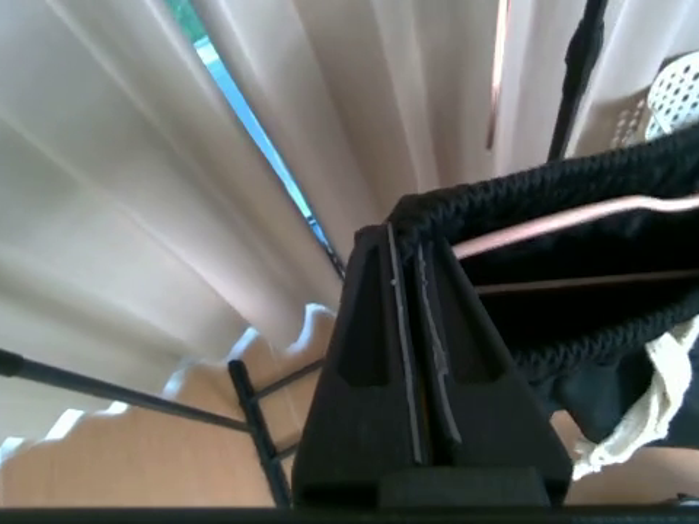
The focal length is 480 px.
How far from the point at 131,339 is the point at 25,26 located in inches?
28.94

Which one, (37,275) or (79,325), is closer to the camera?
(37,275)

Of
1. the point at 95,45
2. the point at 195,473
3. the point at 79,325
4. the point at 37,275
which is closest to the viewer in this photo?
the point at 95,45

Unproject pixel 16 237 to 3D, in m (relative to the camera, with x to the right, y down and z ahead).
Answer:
(-0.466, -0.034, 0.679)

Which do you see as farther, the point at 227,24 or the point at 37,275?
the point at 37,275

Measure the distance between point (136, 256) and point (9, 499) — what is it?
980mm

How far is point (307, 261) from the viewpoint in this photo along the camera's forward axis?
1056 millimetres

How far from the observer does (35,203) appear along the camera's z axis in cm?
64.9

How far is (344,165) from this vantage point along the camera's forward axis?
2.928 ft

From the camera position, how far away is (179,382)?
1.344 metres

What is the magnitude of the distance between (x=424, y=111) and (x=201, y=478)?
40.93 inches

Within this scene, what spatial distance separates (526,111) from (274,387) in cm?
91.6

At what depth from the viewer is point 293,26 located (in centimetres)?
63.4

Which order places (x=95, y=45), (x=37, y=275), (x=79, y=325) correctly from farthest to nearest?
1. (x=79, y=325)
2. (x=37, y=275)
3. (x=95, y=45)

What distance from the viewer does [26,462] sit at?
1.359 metres

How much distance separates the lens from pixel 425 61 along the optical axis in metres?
0.795

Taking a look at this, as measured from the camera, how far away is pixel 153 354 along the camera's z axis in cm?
118.1

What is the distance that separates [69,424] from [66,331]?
594 mm

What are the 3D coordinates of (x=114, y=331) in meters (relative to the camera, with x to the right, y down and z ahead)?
(-0.486, 0.143, 0.999)

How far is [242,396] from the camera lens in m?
1.267

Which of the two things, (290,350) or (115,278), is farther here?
(290,350)

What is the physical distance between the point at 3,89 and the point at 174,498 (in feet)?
3.458

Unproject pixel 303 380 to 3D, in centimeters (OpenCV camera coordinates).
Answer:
(-12.2, 31.7, 127.5)
